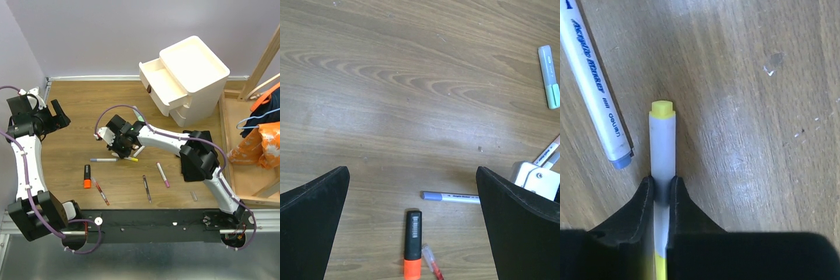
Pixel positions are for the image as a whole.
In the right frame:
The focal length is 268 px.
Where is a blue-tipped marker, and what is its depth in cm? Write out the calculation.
Pixel: (585, 72)
Opposite edges: (575, 78), (600, 68)
Size in pixels = √((600 - 575)² + (78 - 68)²) = 27 px
Real size ≈ 1.2 cm
Distance from the camera = focal length · real size / size in pixels = 268 · 1.2 / 27 = 11.9 cm
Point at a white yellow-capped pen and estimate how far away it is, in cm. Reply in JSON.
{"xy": [663, 143], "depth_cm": 13.4}
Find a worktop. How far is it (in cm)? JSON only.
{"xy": [762, 119], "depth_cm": 13.8}
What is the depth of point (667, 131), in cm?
13.2
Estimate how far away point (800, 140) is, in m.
0.142
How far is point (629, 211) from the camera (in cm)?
9.6
